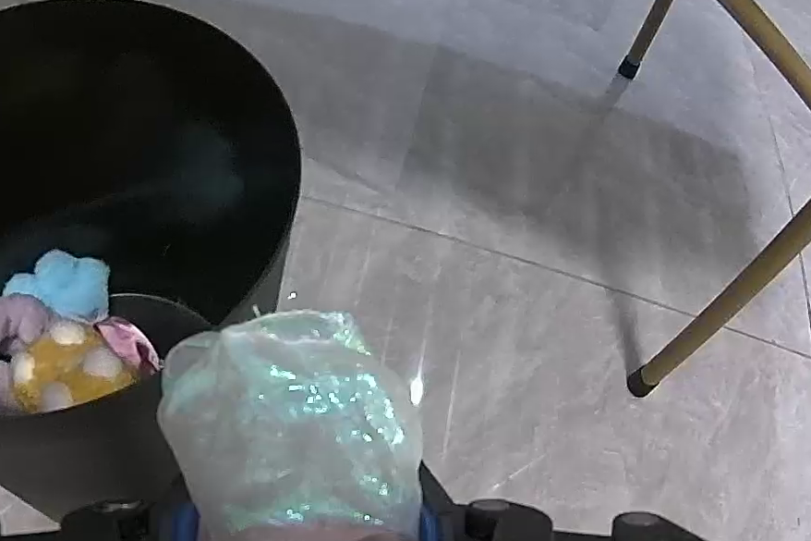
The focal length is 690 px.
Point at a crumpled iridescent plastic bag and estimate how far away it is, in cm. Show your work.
Position in the image: (296, 432)
Opposite edges: (191, 494), (422, 446)
Apparent size = √((422 - 191)² + (494 - 446)²) = 236 px
Real size ≈ 4.2 cm
Depth = focal length · real size / apparent size = 690 · 4.2 / 236 = 12.3 cm
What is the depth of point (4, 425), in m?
0.21
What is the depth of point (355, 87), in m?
0.67
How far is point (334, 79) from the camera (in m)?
0.68
